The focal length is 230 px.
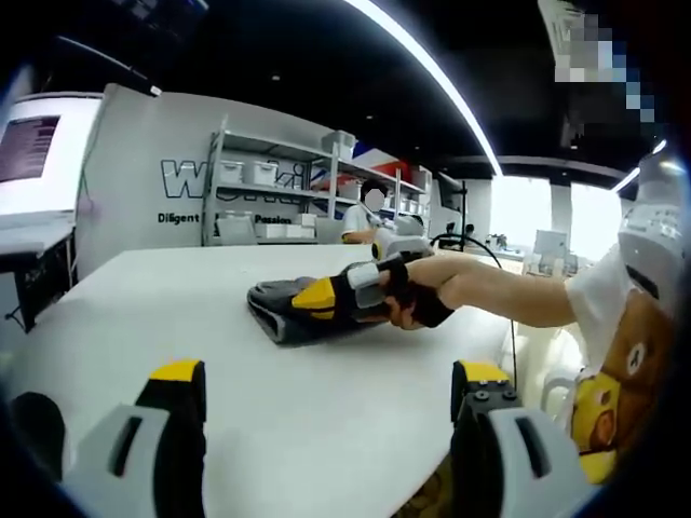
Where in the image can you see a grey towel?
(278,313)

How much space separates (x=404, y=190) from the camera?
4.50 metres

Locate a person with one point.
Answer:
(363,216)

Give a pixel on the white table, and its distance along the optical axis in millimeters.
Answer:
(162, 291), 353 millimeters

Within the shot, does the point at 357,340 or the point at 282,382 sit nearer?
the point at 282,382

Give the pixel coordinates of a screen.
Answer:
(26, 147)

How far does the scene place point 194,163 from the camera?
200.4 centimetres

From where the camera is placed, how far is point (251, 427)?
0.12 meters

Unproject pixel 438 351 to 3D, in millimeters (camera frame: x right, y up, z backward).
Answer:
(121, -111, -245)

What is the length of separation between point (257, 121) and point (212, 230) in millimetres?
1613

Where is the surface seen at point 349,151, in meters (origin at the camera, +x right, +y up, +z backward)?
(0.136, 1.623, -3.097)

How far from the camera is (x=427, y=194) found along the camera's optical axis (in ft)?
16.37

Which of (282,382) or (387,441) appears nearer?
(387,441)

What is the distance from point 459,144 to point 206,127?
4688mm

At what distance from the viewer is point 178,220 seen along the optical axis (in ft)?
6.51

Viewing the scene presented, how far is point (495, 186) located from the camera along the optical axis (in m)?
4.61

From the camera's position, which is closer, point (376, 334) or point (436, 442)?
point (436, 442)

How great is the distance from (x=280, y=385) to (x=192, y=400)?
4.85 inches

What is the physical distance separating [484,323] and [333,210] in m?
2.74

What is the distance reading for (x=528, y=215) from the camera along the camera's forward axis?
13.187ft

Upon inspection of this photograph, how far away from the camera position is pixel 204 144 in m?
2.04
